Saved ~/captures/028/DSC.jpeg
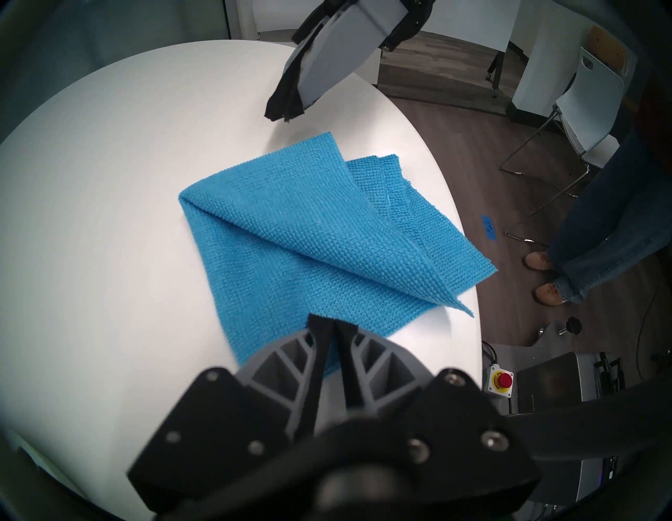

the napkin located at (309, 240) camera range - 12.8 centimeters
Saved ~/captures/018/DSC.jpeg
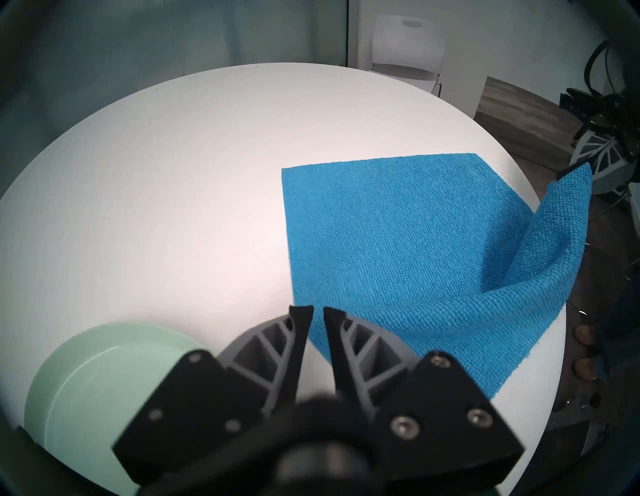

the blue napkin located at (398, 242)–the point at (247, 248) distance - 12.0 centimeters
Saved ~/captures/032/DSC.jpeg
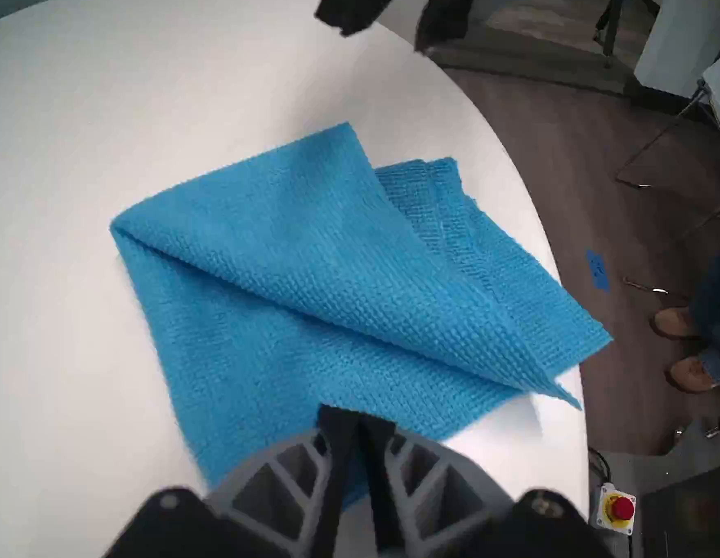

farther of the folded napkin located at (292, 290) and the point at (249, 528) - the folded napkin located at (292, 290)
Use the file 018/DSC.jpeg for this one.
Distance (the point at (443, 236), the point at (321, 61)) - 163.8 centimeters
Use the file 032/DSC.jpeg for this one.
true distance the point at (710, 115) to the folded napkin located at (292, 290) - 238.0 centimeters
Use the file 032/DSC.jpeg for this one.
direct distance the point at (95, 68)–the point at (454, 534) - 36.9 centimeters
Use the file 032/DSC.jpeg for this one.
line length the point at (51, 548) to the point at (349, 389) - 10.3 centimeters
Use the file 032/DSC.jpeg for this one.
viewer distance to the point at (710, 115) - 162.0 centimeters
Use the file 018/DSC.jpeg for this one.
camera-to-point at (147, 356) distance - 13.4 centimeters
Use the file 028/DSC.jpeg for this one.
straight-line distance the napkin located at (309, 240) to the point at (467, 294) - 9.0 centimeters
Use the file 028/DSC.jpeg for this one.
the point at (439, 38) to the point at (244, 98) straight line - 397.0 centimeters
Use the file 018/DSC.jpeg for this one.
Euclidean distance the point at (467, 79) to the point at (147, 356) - 204.4 centimeters
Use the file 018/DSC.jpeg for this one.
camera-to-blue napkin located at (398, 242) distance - 18.9 centimeters
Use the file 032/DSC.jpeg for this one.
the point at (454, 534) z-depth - 6.6 centimeters
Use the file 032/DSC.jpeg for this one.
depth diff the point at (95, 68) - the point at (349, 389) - 15.2 centimeters
